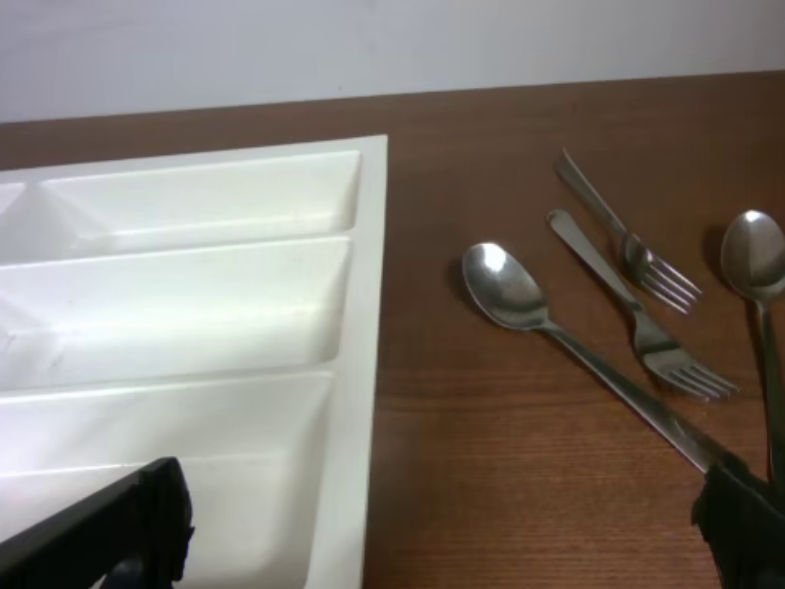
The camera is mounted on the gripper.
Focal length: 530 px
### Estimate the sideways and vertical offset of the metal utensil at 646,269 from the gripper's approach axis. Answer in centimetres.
right 12.9 cm, down 5.7 cm

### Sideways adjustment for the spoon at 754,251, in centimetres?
right 19.3 cm

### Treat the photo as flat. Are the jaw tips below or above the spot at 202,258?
below

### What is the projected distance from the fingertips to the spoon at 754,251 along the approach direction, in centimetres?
around 24.0 cm

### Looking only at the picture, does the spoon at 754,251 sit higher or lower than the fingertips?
higher

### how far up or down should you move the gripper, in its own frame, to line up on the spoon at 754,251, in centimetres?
down 4.2 cm

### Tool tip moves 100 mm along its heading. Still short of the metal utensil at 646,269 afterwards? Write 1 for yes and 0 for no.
1

